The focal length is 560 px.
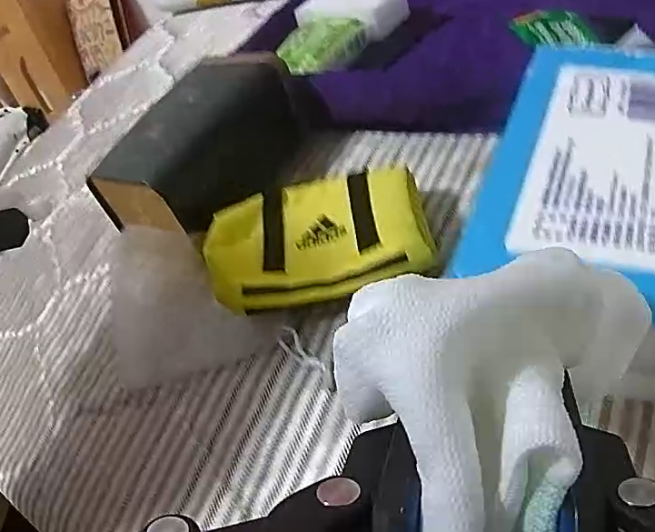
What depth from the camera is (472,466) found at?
0.082 m

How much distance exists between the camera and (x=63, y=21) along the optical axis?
952mm

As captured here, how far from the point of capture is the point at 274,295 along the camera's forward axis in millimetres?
254

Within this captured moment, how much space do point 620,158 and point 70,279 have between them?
1.132ft

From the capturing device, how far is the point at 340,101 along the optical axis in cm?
33.4

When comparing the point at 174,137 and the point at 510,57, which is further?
the point at 510,57

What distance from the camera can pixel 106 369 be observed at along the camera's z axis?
0.297m

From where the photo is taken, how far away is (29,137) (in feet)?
3.948

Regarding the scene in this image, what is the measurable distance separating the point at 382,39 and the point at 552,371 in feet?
1.203

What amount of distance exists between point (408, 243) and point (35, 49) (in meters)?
1.033

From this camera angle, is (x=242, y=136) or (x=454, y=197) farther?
(x=242, y=136)

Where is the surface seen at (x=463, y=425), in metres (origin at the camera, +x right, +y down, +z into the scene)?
(0.021, 0.026, 0.086)

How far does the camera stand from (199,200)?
0.296m

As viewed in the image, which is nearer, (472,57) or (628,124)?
(628,124)

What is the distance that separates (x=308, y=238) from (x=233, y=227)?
40 mm

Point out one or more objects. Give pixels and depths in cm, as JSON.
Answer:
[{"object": "green cuff", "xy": [479, 352], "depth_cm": 9.4}]

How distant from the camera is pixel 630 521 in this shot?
0.215 feet

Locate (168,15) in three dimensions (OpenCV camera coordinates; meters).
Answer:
(-0.223, -0.311, 0.655)
